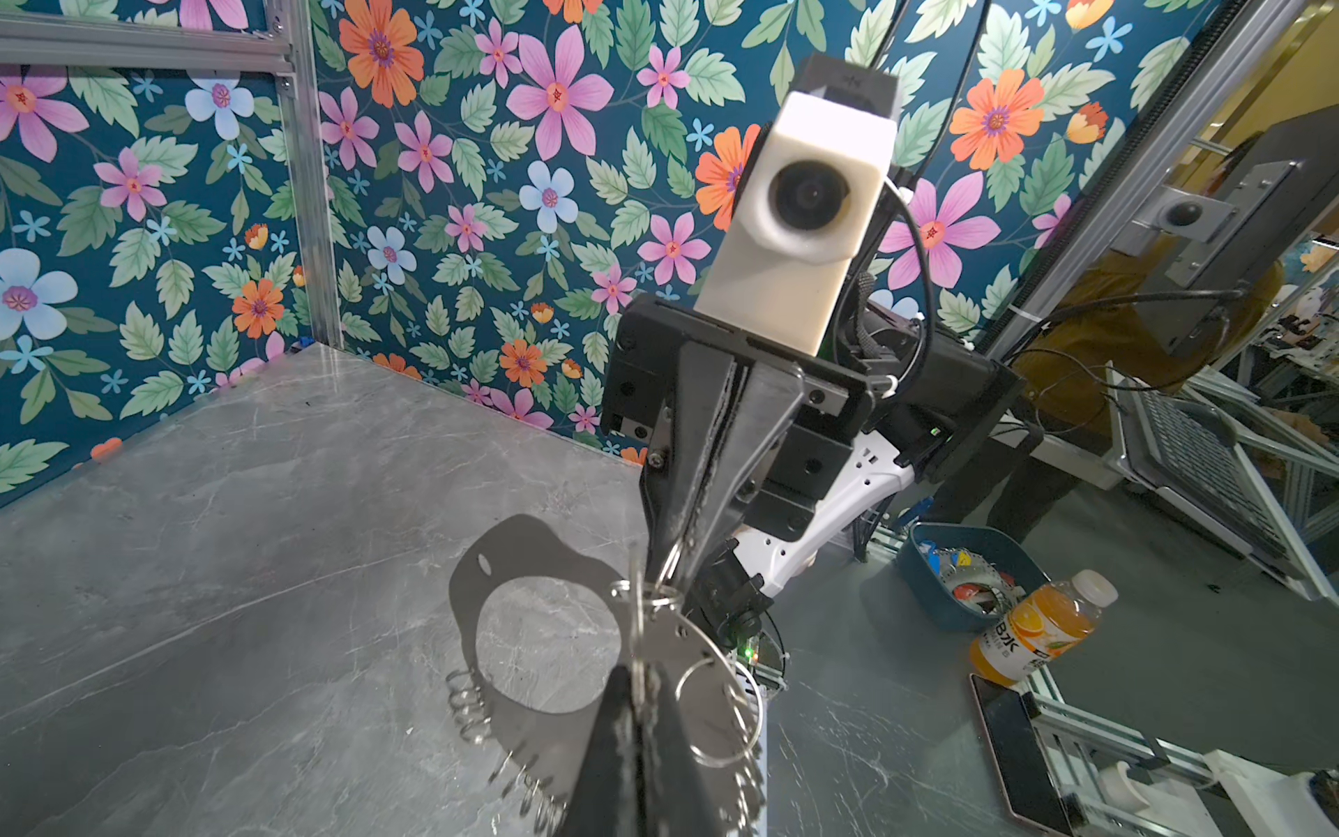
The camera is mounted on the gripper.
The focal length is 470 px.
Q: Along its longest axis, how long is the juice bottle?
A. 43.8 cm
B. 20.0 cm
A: B
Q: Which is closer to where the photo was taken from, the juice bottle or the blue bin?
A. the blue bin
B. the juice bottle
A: B
